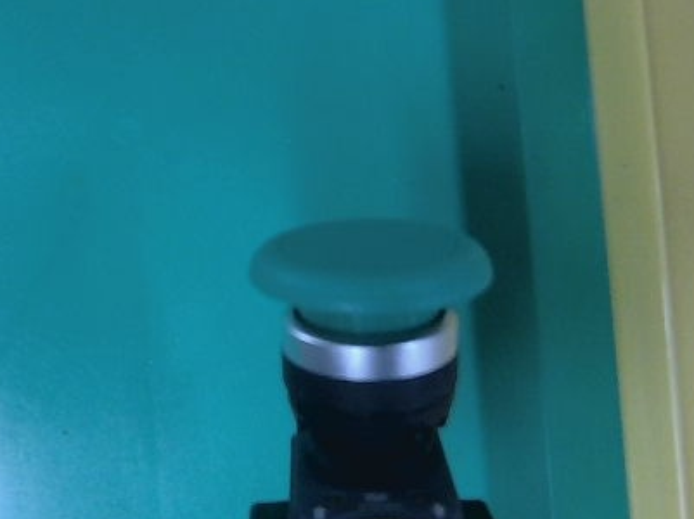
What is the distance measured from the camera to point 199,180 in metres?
0.211

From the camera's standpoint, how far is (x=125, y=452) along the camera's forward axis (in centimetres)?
20.8

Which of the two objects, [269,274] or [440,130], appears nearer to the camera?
[269,274]

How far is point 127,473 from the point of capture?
0.208 m

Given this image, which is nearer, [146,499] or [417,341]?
[417,341]

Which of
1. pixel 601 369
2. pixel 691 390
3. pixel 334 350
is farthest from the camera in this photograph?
pixel 691 390

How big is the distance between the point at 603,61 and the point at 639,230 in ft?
0.135

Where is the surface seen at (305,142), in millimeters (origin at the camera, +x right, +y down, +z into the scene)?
(-11, -31, 215)

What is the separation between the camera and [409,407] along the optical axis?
12.6 centimetres

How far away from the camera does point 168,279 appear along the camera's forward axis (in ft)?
0.689

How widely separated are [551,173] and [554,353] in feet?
0.155

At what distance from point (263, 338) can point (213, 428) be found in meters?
0.027

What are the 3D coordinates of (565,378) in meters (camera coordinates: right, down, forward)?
(0.057, 0.031, 0.213)

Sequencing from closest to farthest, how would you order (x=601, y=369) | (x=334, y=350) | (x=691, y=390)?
(x=334, y=350), (x=601, y=369), (x=691, y=390)

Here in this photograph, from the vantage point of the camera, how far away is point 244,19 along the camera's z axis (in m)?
0.213

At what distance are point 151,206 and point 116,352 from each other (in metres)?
0.039

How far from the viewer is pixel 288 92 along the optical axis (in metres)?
0.214

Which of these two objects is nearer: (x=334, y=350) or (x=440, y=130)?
(x=334, y=350)

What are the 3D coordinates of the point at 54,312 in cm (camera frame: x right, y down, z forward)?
(-7.6, 1.4, 20.6)

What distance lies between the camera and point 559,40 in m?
0.207

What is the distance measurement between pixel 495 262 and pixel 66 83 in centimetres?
12.3

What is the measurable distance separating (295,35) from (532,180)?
7.5 cm

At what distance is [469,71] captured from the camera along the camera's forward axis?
0.220 meters
